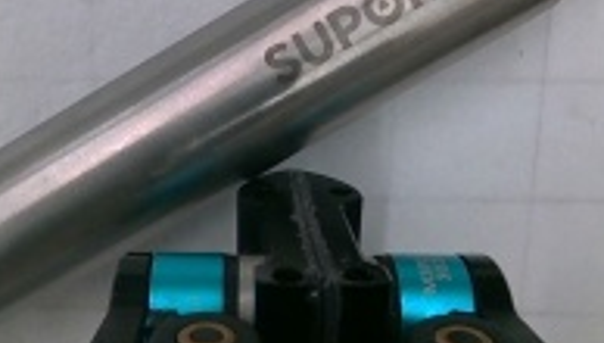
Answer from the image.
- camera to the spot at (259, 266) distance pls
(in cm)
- Around 7.2 cm.
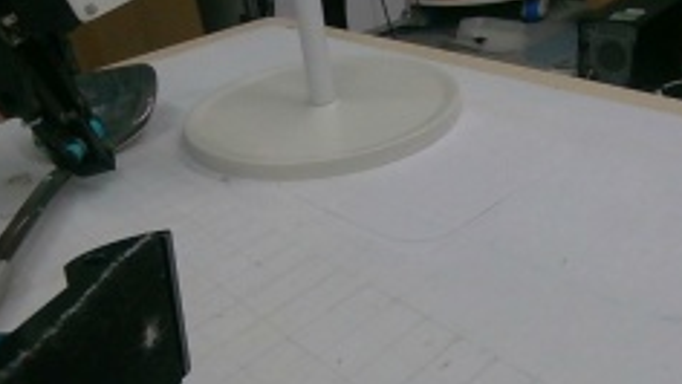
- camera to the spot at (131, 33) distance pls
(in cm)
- Around 201.6 cm.
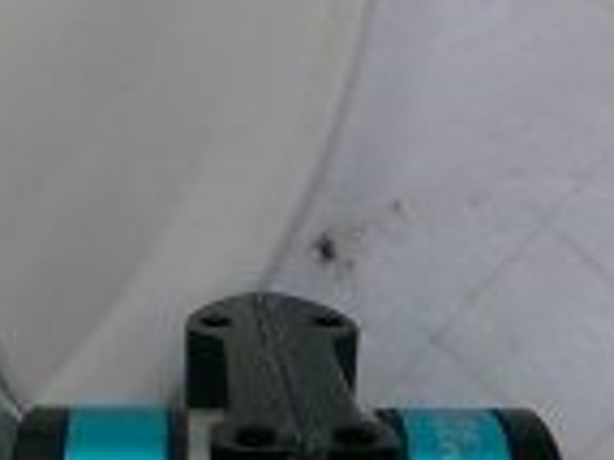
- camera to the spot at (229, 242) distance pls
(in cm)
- Around 11.3 cm.
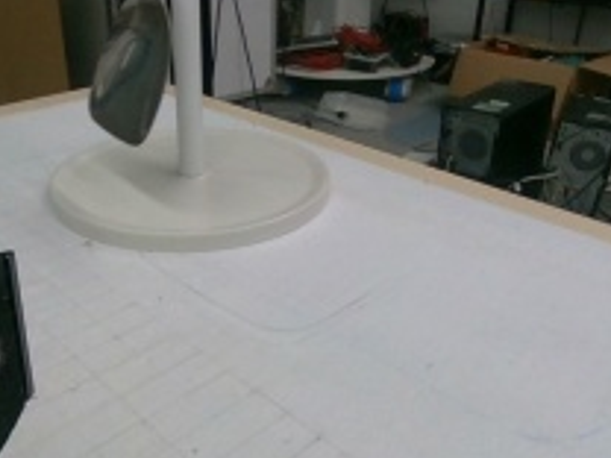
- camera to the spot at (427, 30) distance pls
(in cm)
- Around 343.0 cm.
